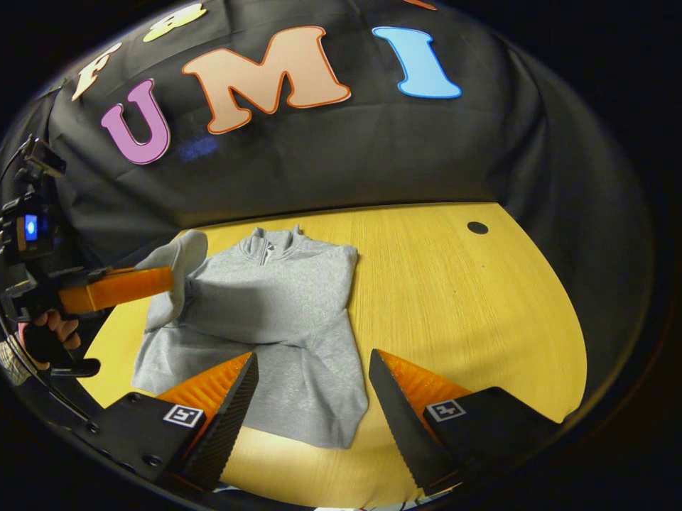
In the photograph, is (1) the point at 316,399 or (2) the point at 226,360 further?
(2) the point at 226,360

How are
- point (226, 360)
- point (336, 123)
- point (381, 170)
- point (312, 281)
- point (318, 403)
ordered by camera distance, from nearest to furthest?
point (318, 403), point (226, 360), point (312, 281), point (336, 123), point (381, 170)

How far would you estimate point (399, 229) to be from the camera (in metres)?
0.520

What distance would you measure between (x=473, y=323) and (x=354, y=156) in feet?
1.612

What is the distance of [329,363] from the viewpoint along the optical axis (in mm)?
269

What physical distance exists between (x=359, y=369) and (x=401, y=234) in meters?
0.346

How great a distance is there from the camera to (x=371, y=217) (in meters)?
0.579

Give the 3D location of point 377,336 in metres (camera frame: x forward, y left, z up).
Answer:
(0.313, -0.056, -0.134)

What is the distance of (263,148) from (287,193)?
0.158m

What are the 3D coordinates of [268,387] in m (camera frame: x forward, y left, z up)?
(0.252, 0.093, -0.205)

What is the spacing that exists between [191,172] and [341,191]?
0.442m

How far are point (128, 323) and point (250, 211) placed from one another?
1.663 ft

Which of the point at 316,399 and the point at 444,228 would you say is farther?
the point at 444,228

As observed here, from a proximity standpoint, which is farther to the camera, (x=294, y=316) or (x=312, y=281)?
(x=312, y=281)

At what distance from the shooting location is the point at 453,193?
0.578 meters

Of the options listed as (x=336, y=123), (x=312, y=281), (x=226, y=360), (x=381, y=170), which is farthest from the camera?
(x=381, y=170)

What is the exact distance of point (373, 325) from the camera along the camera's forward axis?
0.329 m

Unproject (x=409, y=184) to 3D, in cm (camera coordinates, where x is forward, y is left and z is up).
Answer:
(57.3, -18.9, 21.5)

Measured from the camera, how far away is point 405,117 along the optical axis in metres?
0.454

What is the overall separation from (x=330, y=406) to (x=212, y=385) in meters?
0.206

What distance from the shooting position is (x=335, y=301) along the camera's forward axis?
0.350 m

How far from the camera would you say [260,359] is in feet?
0.934

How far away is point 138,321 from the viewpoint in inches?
13.71
